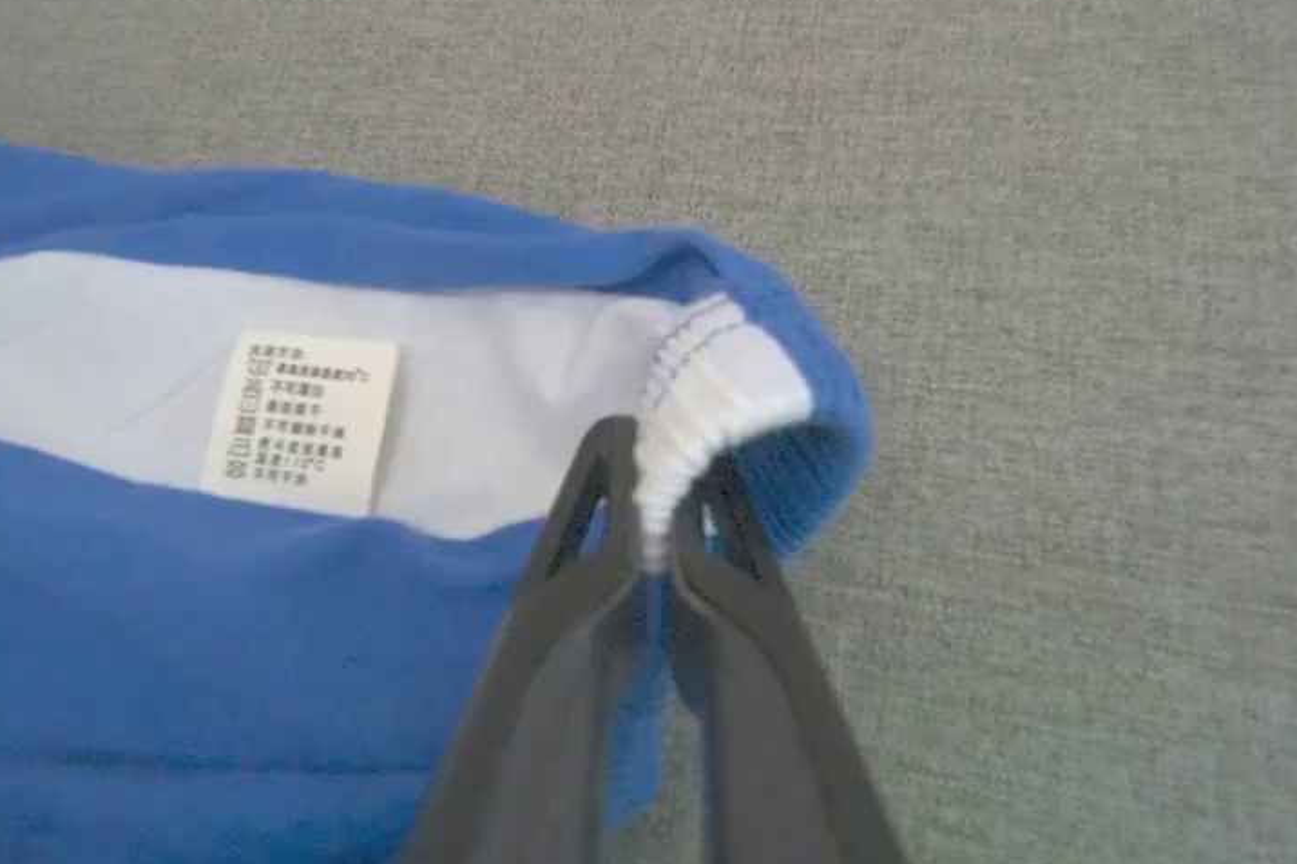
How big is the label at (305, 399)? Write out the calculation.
True size ≈ 2.7 cm
Opposite edges: (284, 505), (318, 335)
Size in pixels = √((318 − 284)² + (505 − 335)²) = 173 px
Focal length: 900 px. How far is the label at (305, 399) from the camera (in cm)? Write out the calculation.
Distance = focal length × true size / size in pixels = 900 × 2.7 / 173 = 14.0 cm
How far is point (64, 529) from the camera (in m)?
0.134
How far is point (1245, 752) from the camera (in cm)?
10.8
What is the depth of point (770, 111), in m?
0.157
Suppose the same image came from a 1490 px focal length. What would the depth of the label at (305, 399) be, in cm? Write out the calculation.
Distance = focal length × true size / size in pixels = 1490 × 2.7 / 173 = 23.3 cm
